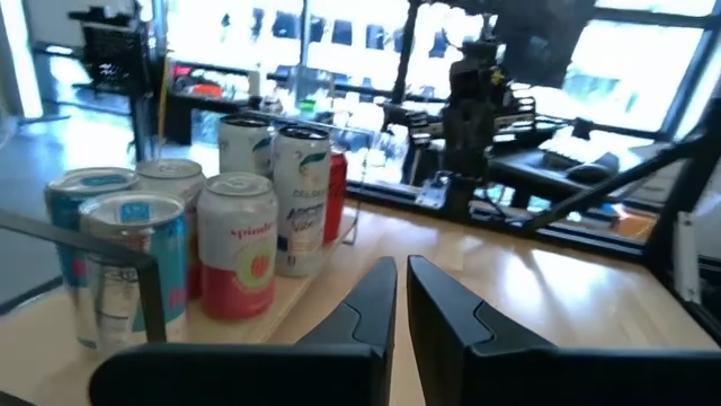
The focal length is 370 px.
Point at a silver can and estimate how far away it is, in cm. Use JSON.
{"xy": [243, 131], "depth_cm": 36.5}
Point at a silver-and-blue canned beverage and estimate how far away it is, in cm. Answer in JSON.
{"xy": [301, 146], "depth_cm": 34.6}
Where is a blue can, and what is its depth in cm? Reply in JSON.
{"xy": [83, 184], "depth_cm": 23.2}
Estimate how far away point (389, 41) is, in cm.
272.5
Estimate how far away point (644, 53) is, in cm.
245.8
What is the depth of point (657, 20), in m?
2.30
